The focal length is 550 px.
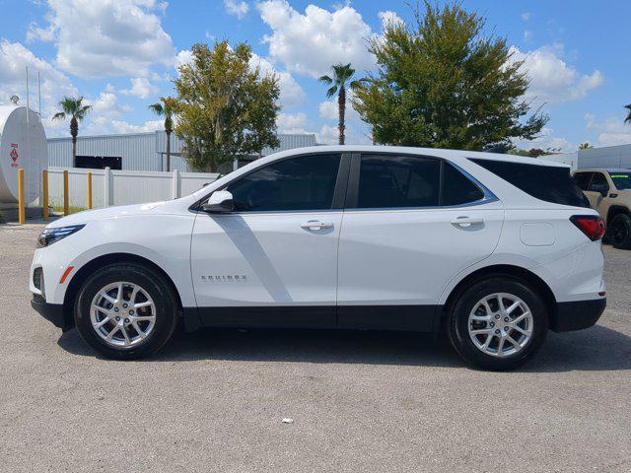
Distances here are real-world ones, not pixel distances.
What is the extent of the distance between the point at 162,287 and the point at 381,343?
6.83 feet

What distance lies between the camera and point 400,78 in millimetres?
20250

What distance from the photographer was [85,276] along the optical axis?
4.51m

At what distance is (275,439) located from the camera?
3232mm

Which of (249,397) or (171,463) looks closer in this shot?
(171,463)

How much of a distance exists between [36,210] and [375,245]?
1560 cm

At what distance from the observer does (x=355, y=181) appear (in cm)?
451

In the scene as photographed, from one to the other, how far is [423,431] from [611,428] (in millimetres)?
1218

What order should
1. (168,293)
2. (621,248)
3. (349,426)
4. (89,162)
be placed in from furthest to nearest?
(89,162), (621,248), (168,293), (349,426)

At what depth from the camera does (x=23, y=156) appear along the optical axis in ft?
53.4

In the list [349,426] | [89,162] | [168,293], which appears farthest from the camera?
[89,162]

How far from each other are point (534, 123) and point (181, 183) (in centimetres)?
1391

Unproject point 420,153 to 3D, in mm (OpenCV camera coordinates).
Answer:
(875, -694, 4609)

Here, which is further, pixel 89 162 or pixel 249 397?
pixel 89 162

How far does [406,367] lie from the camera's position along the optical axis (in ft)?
14.9

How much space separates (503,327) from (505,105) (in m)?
17.4

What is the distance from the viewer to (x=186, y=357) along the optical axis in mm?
4637

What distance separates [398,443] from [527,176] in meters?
2.52

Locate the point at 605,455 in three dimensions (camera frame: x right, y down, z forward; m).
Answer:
(1.65, 1.24, 3.14)

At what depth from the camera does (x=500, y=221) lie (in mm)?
4379

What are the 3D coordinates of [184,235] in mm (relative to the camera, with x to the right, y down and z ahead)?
(-1033, -12, 4375)

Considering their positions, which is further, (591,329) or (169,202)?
(591,329)

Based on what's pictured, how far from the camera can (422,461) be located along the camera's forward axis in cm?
302
